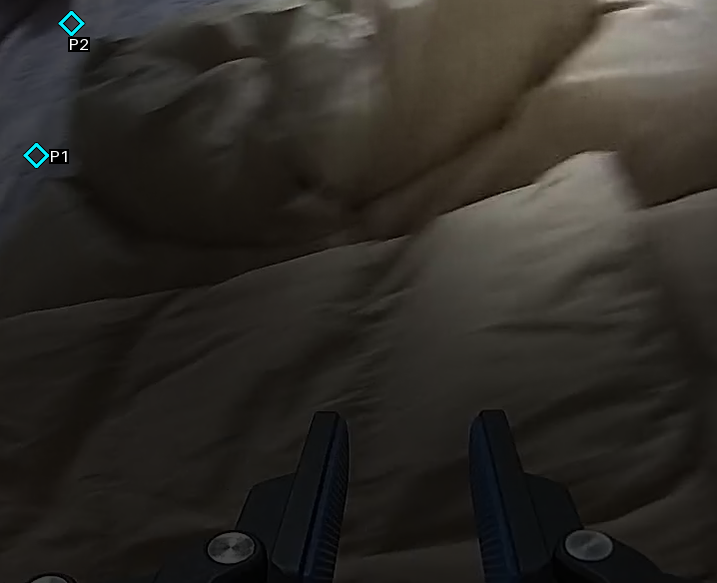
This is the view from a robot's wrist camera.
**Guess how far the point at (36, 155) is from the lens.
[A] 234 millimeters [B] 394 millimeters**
B

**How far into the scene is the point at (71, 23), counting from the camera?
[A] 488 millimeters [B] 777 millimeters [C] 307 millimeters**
A

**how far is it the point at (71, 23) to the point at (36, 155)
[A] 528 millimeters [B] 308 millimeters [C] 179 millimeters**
C

